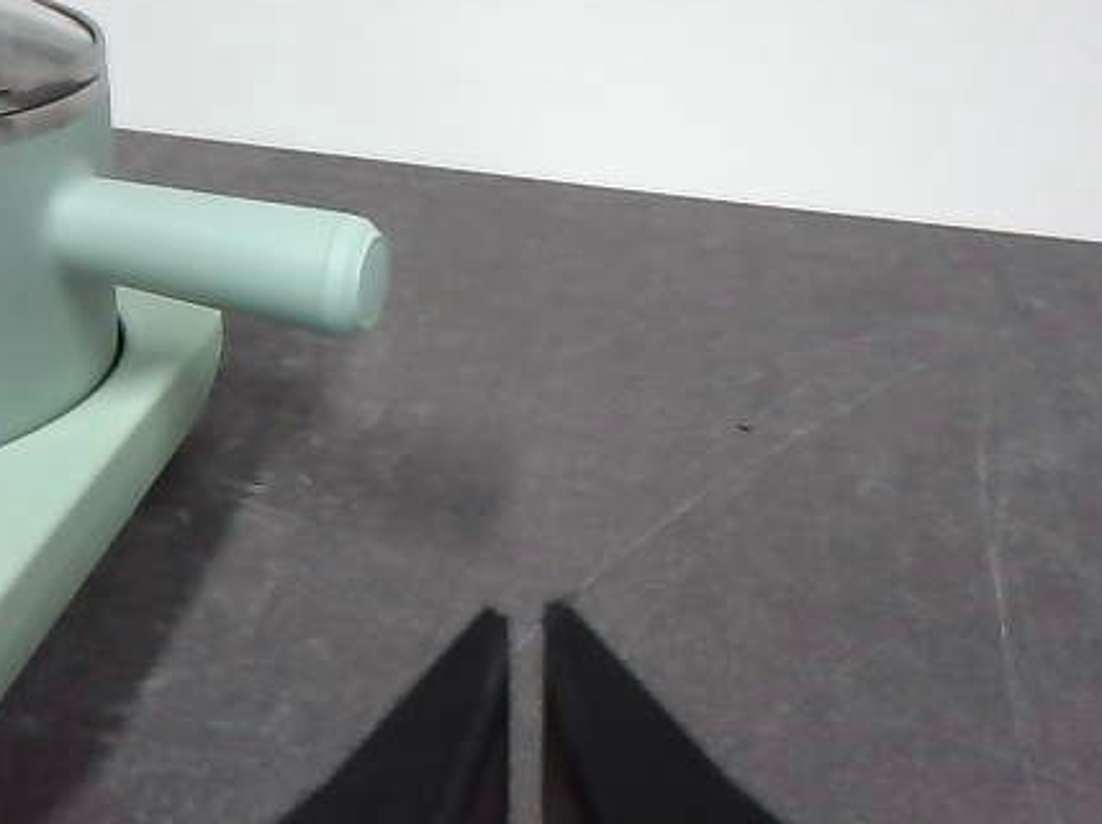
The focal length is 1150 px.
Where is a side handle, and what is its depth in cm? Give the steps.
Pixel: (235, 255)
Opposite edges: (53, 225), (388, 281)
Size in the image = sqrt((388 - 53)^2 + (281 - 225)^2) = 340 px
Physical size: about 8.6 cm
Distance = focal length * physical size / size in the image = 1150 * 8.6 / 340 = 29.1 cm
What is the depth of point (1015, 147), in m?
0.70
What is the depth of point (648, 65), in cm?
70.5
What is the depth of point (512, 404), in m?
0.47
